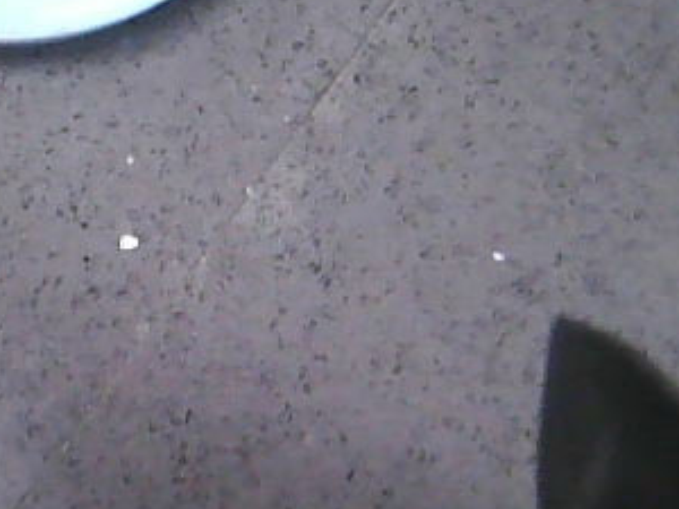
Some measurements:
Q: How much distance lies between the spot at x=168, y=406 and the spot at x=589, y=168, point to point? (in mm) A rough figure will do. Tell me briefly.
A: ~154 mm
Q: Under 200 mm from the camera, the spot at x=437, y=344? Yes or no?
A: no
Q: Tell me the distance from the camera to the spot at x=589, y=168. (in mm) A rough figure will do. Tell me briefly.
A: Estimated at 368 mm.
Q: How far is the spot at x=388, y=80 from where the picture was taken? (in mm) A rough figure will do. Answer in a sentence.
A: The spot at x=388, y=80 sits about 362 mm away.
